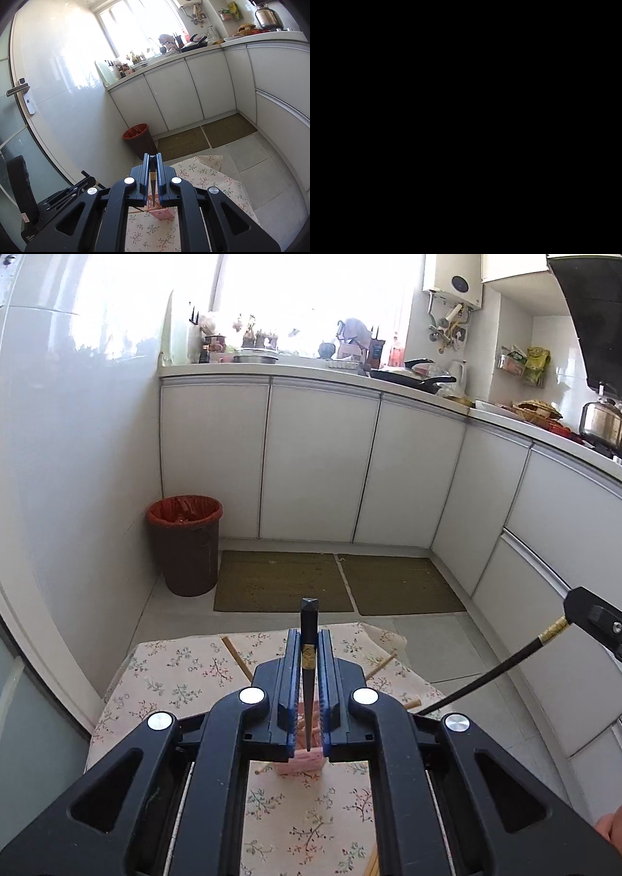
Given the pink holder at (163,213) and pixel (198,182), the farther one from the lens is pixel (198,182).
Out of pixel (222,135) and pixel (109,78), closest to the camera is pixel (222,135).
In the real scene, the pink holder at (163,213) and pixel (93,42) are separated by 64.3 inches, point to point.
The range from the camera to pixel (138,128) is 47.6 inches.
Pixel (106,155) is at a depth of 33.1 inches.
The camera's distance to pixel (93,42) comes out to 39.6 inches.
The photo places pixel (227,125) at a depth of 40.9 inches.
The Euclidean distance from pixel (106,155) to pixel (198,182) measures 26.7 inches.
